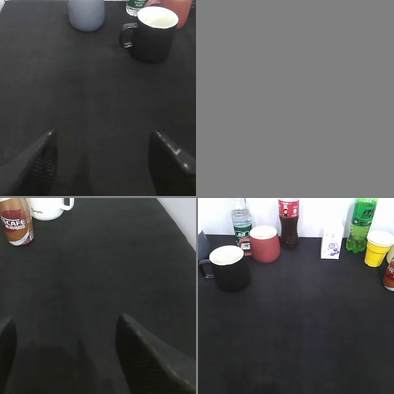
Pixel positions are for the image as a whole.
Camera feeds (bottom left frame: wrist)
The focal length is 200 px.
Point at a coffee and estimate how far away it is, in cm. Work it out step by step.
Position in the image: (16, 223)
Edge pixels: (3, 223), (31, 218)
Size in pixels = sqrt((31 - 3)^2 + (223 - 218)^2) = 28 px
Physical size ≈ 5.2 cm
Depth = focal length * physical size / size in pixels = 200 * 5.2 / 28 = 37.1 cm
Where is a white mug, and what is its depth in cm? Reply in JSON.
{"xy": [47, 208], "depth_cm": 42.8}
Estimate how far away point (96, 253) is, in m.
0.382
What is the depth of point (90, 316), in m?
0.304
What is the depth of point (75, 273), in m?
0.352
